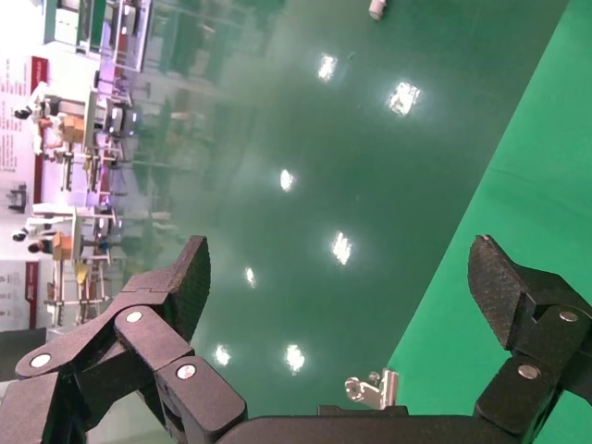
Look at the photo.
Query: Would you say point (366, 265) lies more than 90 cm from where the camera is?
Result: No
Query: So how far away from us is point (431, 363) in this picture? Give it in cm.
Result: Approximately 35.7 cm
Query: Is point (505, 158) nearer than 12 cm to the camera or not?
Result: No
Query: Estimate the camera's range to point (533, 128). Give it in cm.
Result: Approximately 28.7 cm
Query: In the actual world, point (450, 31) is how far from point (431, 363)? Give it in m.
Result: Approximately 0.324 m
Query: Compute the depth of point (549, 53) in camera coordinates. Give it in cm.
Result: Approximately 28.1 cm
